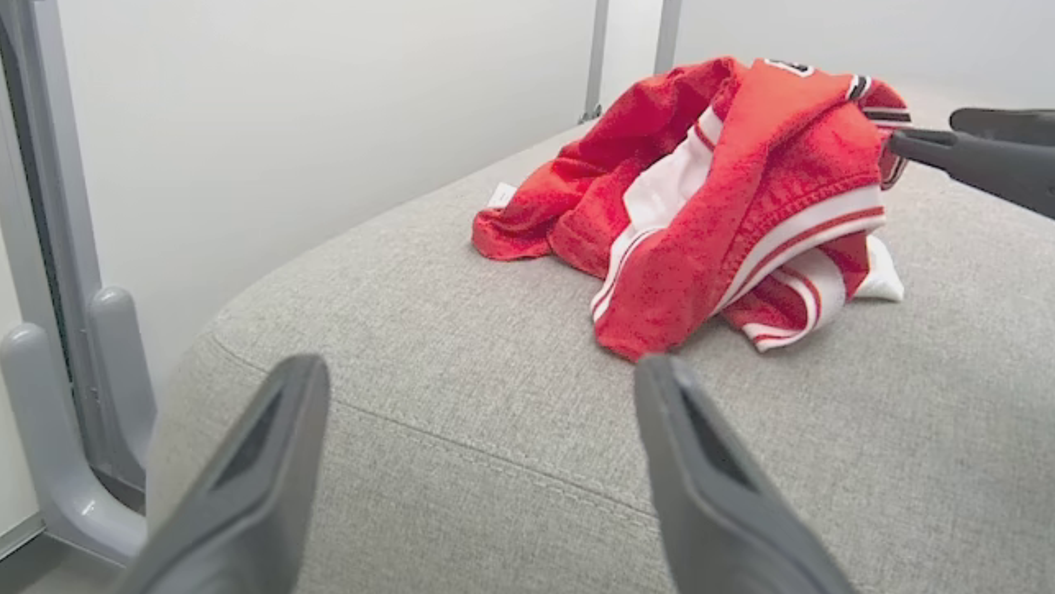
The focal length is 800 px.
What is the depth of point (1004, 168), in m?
0.300
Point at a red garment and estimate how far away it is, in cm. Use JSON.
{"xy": [707, 204], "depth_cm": 33.1}
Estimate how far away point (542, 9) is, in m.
1.253
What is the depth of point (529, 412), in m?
0.341
